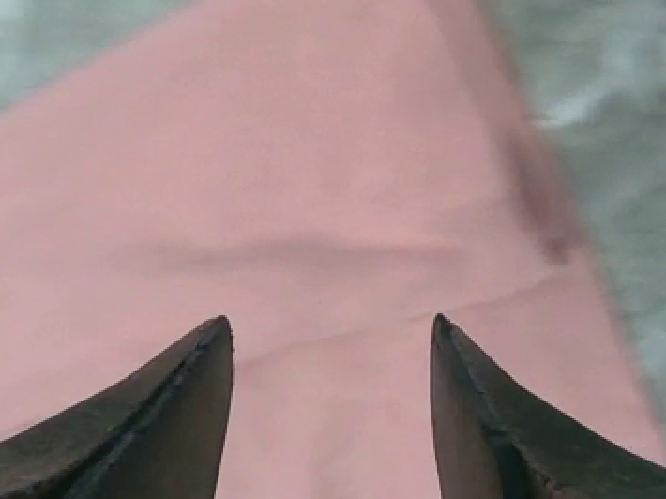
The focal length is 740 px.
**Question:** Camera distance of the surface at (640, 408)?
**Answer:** approx. 21.9 cm

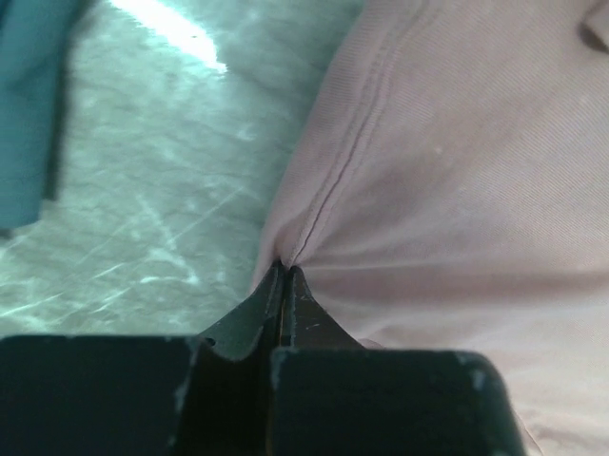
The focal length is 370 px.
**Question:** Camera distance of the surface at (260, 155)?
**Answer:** approx. 12.2 cm

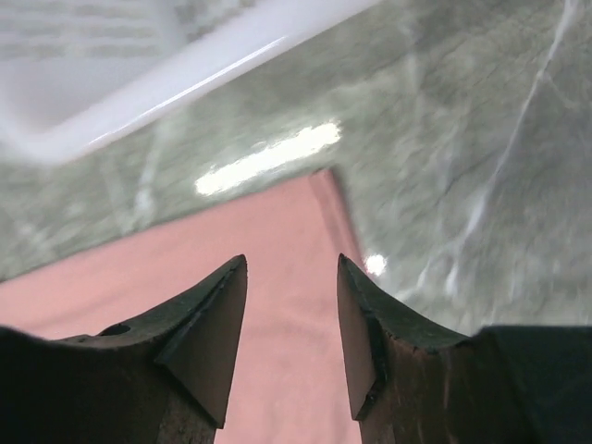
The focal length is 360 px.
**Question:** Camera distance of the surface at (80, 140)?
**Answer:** approx. 13.0 cm

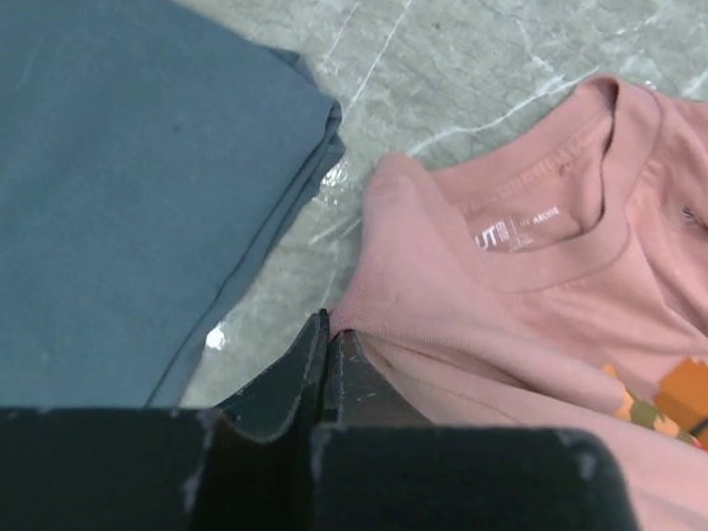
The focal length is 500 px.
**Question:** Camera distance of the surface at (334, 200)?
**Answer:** approx. 26.2 cm

